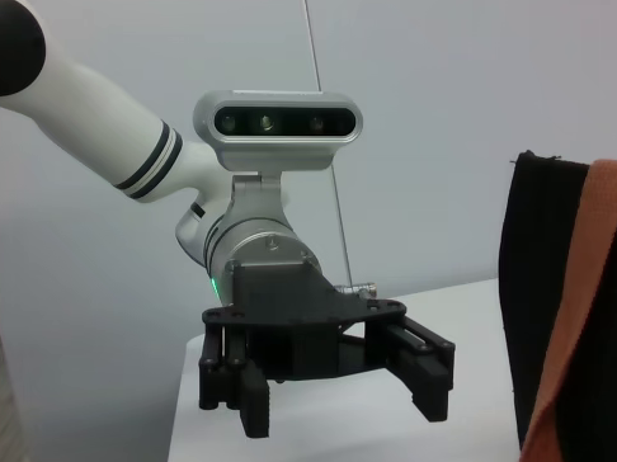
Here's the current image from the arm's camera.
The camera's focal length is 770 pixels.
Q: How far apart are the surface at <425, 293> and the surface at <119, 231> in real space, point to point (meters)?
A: approx 0.343 m
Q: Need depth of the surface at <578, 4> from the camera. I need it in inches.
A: Estimated at 33.1 in.
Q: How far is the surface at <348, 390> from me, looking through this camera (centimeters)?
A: I'd estimate 64.5 cm.
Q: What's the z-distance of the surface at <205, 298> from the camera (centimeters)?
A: Looks like 83.4 cm.
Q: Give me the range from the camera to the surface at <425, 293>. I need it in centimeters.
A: The surface at <425, 293> sits about 86.8 cm away.
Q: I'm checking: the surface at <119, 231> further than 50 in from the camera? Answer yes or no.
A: No
